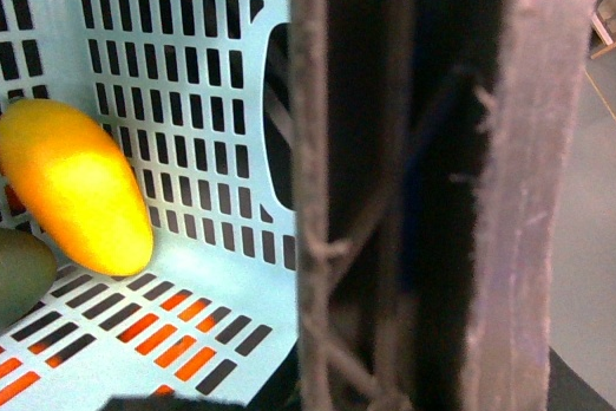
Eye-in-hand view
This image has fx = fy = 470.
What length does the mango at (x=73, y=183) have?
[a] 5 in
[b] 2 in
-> [a]
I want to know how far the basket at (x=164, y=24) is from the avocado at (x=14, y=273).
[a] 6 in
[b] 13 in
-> [a]
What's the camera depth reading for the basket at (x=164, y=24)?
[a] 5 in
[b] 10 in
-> [b]
